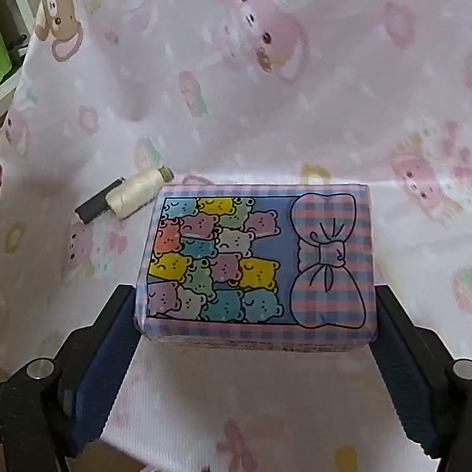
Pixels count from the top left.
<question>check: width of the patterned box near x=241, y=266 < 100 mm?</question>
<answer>yes</answer>
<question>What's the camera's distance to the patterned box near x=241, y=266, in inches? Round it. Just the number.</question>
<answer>4</answer>
